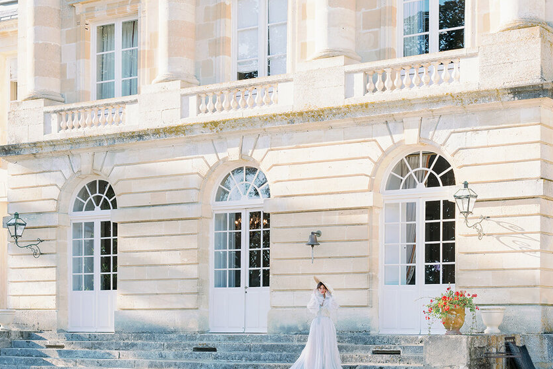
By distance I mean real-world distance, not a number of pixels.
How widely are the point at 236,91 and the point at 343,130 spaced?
7.86 ft

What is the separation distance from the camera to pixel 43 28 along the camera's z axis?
21645 millimetres

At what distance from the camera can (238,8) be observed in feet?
65.5

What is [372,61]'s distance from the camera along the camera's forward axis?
58.2ft

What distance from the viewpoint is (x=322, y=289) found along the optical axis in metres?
15.4

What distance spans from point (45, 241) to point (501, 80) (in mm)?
9840

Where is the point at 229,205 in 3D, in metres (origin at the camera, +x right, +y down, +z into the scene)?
(-0.86, 0.38, 19.16)

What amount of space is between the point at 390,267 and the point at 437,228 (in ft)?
3.41

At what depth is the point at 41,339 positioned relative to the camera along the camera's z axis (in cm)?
2009

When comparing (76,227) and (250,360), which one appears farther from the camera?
(76,227)

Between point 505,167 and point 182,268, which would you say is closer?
point 505,167

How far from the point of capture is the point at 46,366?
18.3 m

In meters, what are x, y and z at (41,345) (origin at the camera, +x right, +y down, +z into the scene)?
(-4.39, 3.01, 19.87)

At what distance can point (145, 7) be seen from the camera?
68.1ft

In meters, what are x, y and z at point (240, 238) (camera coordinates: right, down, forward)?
(-0.64, 0.98, 19.16)

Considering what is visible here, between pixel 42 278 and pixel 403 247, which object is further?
pixel 42 278

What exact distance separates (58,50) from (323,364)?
9.89m

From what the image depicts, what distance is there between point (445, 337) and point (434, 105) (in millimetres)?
4037

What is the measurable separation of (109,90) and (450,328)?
9.86m

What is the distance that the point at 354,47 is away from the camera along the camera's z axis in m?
17.9

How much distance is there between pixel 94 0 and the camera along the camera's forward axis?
21.3m
